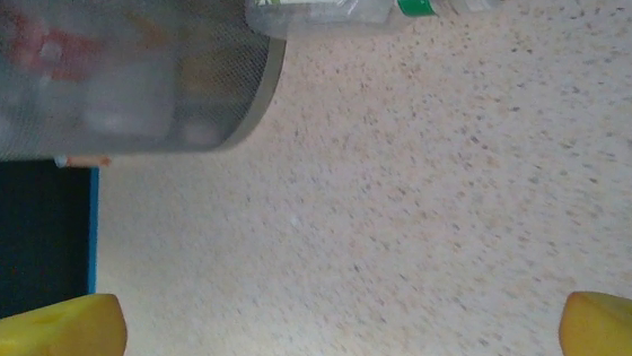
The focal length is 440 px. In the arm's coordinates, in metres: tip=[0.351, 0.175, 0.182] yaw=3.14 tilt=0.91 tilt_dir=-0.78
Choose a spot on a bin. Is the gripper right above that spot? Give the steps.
Bin: pixel (107, 25)
Where the gripper would land: (572, 252)
Gap right in the picture ~ -0.201 m
Gap up in the picture ~ 0.131 m
Picture right, in the arm's axes = (cos(yaw), sin(yaw)) = (cos(3.14), sin(3.14)) = (-1.000, 0.002)
Picture up, in the arm's axes = (-sin(yaw), cos(yaw)) = (-0.002, -1.000)
Move = gap right * picture right + gap up * picture up = -0.201 * (-1.000, 0.002) + 0.131 * (-0.002, -1.000) = (0.201, -0.131) m
Goal = tip + move = (0.351, 0.175) + (0.201, -0.131) = (0.552, 0.044) m
Length of the move = sqrt(0.201**2 + (-0.131)**2) = 0.240 m
Lined up (within 0.02 m)? 0.240 >= 0.02, so no
